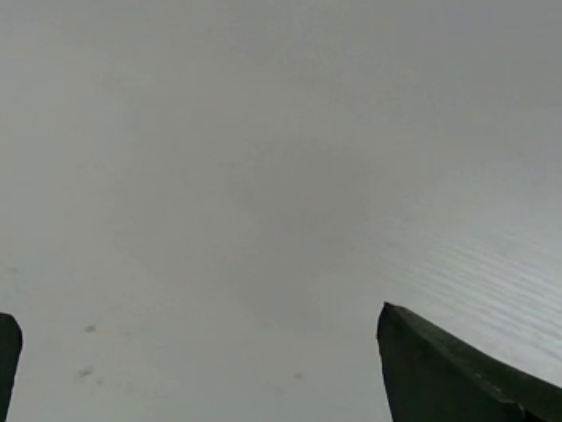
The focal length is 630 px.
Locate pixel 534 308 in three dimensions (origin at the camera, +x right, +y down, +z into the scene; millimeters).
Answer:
(132, 51, 342)

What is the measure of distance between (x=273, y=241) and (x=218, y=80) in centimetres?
11.9

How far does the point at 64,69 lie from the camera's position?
44.3cm

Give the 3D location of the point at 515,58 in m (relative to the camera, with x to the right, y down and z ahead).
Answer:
(0.139, -0.091, 0.394)

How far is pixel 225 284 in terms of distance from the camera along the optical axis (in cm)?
37.0

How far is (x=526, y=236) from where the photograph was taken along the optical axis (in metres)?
0.356

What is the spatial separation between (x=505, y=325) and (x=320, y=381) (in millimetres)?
102

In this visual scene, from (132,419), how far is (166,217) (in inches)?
4.86

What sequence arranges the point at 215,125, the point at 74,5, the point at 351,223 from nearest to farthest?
1. the point at 351,223
2. the point at 215,125
3. the point at 74,5

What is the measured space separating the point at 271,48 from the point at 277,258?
5.69 inches

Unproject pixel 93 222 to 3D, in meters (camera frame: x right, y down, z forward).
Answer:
(-0.121, 0.007, 0.397)

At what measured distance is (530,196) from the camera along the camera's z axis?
0.363 m

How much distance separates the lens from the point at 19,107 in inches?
17.21

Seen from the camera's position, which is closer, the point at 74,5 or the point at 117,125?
the point at 117,125

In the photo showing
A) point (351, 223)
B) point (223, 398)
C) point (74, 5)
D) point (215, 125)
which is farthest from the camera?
point (74, 5)

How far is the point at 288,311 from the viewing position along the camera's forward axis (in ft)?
1.179

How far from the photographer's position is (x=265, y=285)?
366 mm

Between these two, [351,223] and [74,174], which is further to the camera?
[74,174]

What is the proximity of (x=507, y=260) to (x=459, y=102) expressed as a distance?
0.100 metres

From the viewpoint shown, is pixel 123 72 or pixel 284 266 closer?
pixel 284 266

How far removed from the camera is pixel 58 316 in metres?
0.378

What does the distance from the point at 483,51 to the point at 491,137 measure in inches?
2.28

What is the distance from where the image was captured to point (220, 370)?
1.157 ft
